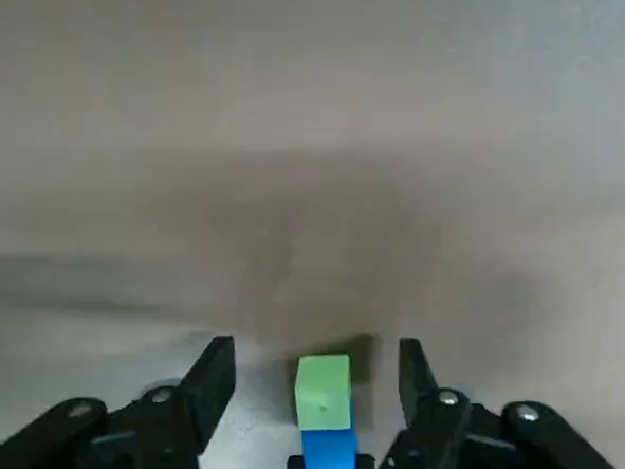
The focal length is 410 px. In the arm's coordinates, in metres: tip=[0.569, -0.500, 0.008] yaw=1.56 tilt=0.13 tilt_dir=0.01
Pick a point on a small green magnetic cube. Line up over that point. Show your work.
Small green magnetic cube: pixel (323, 378)
Going straight down, the gripper lands at: (318, 353)
Offset right in the picture ≈ 0.002 m
Offset up in the picture ≈ -0.004 m
Picture right, in the arm's axes = (cos(yaw), sin(yaw)) = (cos(1.56), sin(1.56)) = (0.011, 1.000)
Picture up, in the arm's axes = (-sin(yaw), cos(yaw)) = (-1.000, 0.011)
Move = offset right × picture right + offset up × picture up = 0.002 × (0.011, 1.000) + (-0.004) × (-1.000, 0.011) = (0.004, 0.002) m
Goal = tip + move = (0.569, -0.500) + (0.004, 0.002) = (0.573, -0.498) m
Length of the move = √(0.004² + 0.002²) = 0.004 m
Lined up already (within 0.02 m)? 0.004 < 0.02, so yes
